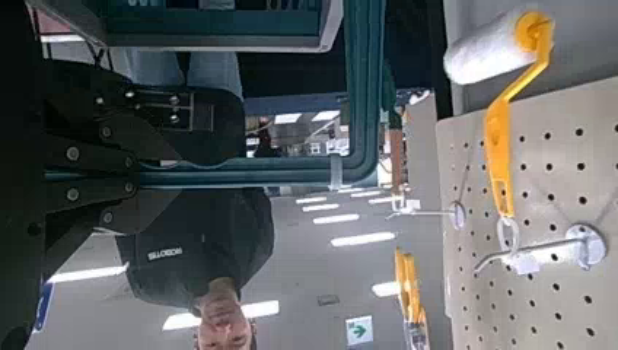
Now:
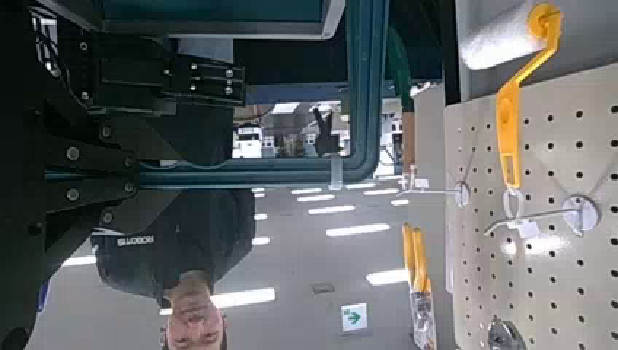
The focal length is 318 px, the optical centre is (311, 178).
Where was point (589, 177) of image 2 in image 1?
[594, 203]
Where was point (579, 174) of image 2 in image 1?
[582, 199]
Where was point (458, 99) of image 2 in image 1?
[450, 113]
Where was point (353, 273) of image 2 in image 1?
[358, 284]
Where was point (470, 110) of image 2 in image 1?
[462, 124]
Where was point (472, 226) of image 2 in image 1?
[470, 250]
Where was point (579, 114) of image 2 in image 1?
[579, 132]
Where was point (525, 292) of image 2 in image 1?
[528, 327]
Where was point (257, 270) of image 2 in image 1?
[261, 282]
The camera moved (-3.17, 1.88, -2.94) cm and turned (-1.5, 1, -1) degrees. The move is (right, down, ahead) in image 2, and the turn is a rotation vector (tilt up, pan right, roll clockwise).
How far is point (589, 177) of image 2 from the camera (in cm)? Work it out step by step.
In image 1: (594, 203)
Lens distortion: small
Without the rotation = (594, 203) rotated by (1.5, -1, 1) degrees = (583, 199)
Parallax in y = 199 - 177 = 22 px
Pixels from centre = 199 - 178 = 21 px
Depth = (focal length · move down - pixels from centre · move ahead) / parallax = (318 · 1.88 - 21 · (-2.94)) / 22 = (597.84 - (-61.74)) / 22 = 659.58 / 22 = 30.0 cm
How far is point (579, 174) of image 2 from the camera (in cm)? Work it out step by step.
In image 1: (582, 199)
Lens distortion: small
Without the rotation = (582, 199) rotated by (1.5, -1, 1) degrees = (572, 195)
Parallax in y = 195 - 174 = 21 px
Pixels from centre = 195 - 178 = 17 px
Depth = (focal length · move down - pixels from centre · move ahead) / parallax = (318 · 1.88 - 17 · (-2.94)) / 21 = (597.84 - (-49.98)) / 21 = 647.82 / 21 = 30.8 cm
